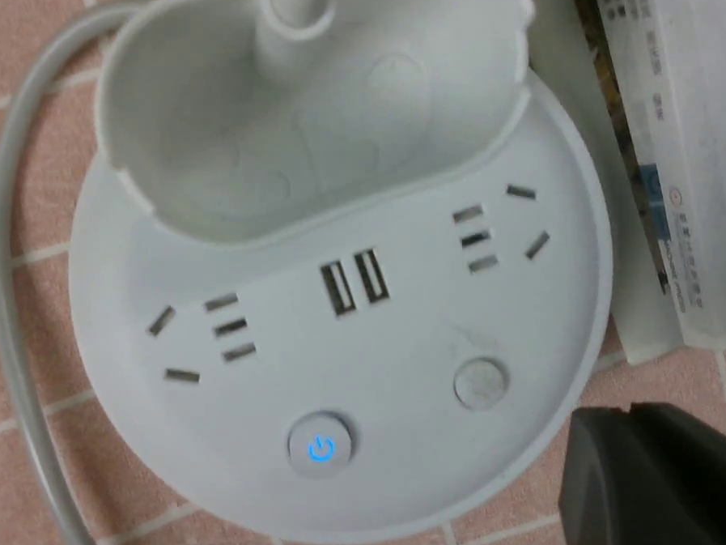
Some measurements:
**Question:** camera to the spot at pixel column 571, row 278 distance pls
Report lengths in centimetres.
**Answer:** Roughly 18.3 cm.

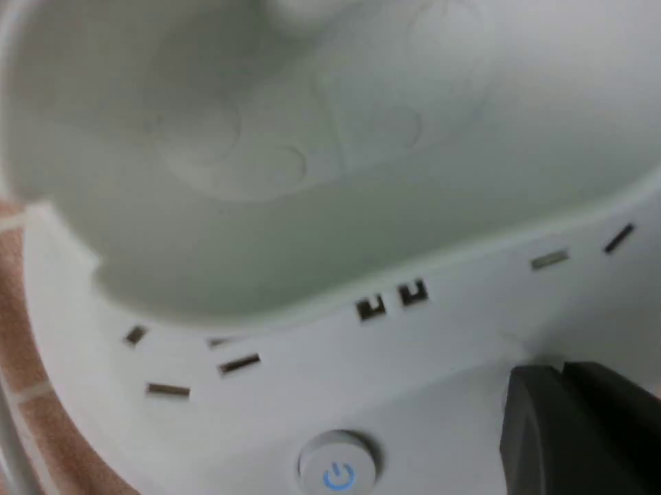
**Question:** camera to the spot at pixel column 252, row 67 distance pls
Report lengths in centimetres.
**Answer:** Roughly 11.0 cm.

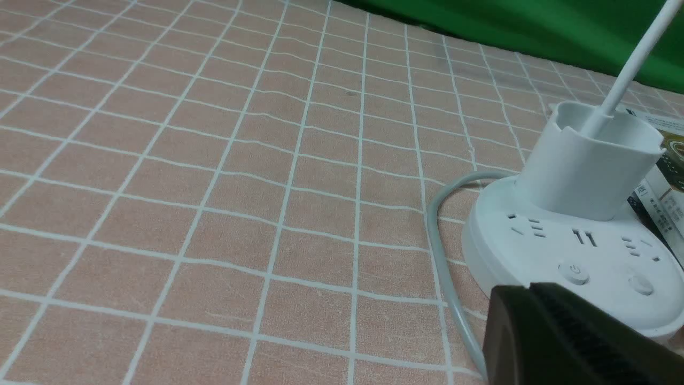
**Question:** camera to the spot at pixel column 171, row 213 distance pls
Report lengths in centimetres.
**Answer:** Roughly 29.1 cm.

